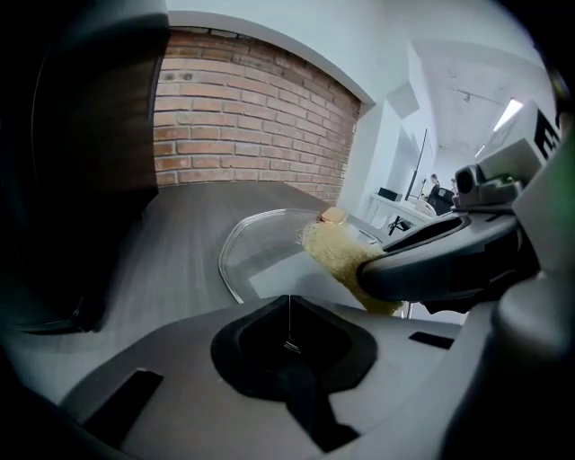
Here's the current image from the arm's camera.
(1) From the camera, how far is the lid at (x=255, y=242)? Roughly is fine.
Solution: 9 inches.
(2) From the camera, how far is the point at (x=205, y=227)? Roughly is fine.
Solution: 9 inches.
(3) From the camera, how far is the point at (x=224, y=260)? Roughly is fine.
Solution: 7 inches.
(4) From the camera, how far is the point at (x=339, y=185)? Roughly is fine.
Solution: 40 inches.
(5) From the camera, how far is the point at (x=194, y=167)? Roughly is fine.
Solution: 19 inches.
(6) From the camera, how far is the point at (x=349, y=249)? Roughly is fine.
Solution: 4 inches.
